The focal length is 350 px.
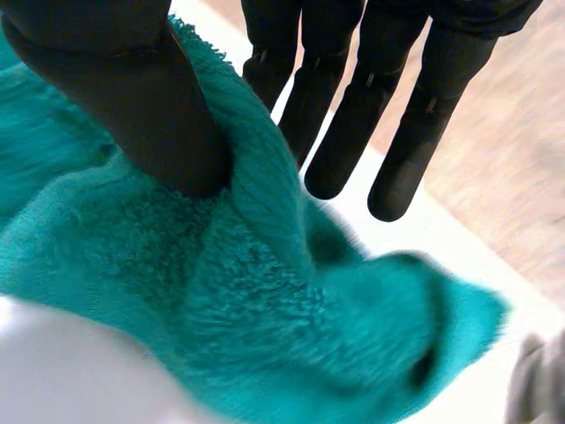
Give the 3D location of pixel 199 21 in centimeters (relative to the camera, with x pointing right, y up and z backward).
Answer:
(-13.6, 32.0, -59.1)

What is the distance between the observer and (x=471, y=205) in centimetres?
54.1

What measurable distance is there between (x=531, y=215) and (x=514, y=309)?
16.1 cm

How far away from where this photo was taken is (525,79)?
0.476 m

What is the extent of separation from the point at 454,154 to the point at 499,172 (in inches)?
2.69

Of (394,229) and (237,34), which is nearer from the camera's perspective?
(394,229)

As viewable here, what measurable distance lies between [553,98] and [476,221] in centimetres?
19.6

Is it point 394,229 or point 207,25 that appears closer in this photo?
point 394,229

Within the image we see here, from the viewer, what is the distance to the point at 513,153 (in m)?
0.501

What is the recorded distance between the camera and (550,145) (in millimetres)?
480

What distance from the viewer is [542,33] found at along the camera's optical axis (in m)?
0.456

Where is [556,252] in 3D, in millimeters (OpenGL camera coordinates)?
(404, -63, -502)

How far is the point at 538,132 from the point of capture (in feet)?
1.583

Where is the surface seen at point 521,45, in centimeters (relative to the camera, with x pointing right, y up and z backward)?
(33.0, 22.3, -46.9)

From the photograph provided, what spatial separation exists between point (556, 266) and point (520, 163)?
0.160 meters

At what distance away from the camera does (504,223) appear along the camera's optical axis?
525 millimetres

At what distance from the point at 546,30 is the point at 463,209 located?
260mm

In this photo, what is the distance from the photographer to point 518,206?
1.681 ft

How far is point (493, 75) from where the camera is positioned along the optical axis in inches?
19.36

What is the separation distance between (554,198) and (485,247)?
0.375 feet
